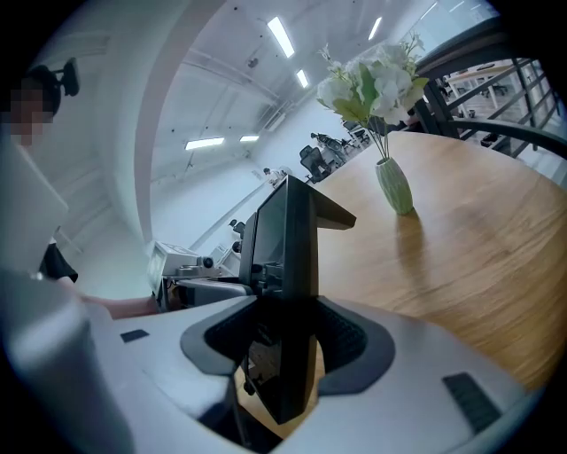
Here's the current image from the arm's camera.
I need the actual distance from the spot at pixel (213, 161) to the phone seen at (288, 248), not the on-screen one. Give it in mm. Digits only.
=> 4897
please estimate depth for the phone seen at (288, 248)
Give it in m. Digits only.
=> 0.092
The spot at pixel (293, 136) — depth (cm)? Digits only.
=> 448.6
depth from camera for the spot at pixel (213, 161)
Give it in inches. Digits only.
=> 148.3
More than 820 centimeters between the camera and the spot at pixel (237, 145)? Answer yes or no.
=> No.
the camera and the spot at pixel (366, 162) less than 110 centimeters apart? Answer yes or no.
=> Yes.
